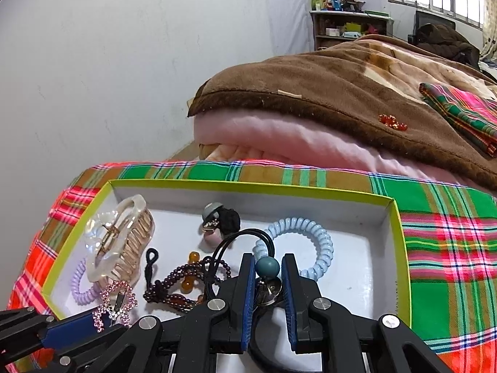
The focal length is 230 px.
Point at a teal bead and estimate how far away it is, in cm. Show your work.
Location: (266, 266)
Edges: (267, 256), (267, 279)
Span in the image = 279 - 256 = 23 px
Actual span ≈ 1.2 cm
Depth = focal length · actual span / span in the image = 230 · 1.2 / 23 = 12.0 cm
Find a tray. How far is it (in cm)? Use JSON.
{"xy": [368, 275], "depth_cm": 13.8}
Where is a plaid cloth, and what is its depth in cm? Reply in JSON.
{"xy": [446, 239], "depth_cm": 14.2}
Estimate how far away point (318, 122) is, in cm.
30.5
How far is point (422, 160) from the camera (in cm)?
25.9
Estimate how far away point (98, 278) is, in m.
0.118
